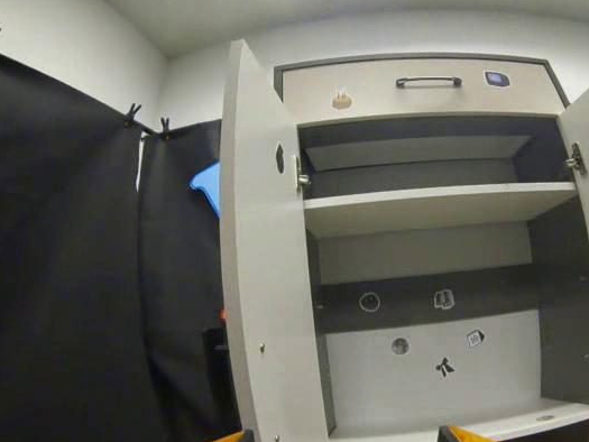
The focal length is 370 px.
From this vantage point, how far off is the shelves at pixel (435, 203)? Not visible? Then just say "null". approximately 22.0 inches
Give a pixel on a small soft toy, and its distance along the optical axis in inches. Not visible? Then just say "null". null
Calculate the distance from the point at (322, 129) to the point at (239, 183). approximately 15.0 inches
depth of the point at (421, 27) approximately 68.8 inches
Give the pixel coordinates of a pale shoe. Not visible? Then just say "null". null
